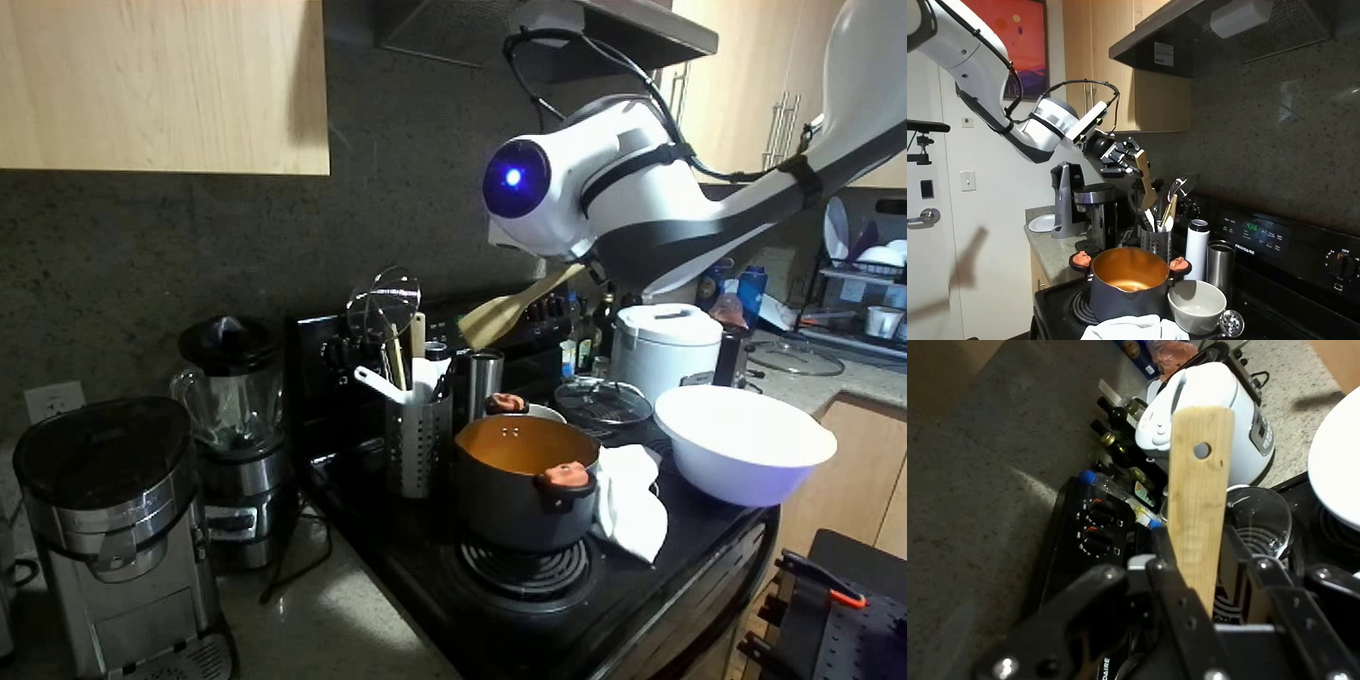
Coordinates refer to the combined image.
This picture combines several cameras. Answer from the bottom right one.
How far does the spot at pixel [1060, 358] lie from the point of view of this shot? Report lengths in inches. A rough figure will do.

Approx. 42 in.

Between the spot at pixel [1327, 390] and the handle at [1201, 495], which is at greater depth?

The spot at pixel [1327, 390].

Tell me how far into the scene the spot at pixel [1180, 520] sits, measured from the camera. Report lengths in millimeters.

Approx. 154 mm.

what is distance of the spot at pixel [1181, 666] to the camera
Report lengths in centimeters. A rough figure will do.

Approx. 7 cm.

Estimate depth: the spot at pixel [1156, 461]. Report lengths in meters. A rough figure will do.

Approx. 0.79 m.

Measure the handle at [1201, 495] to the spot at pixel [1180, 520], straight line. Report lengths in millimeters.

Approx. 15 mm.

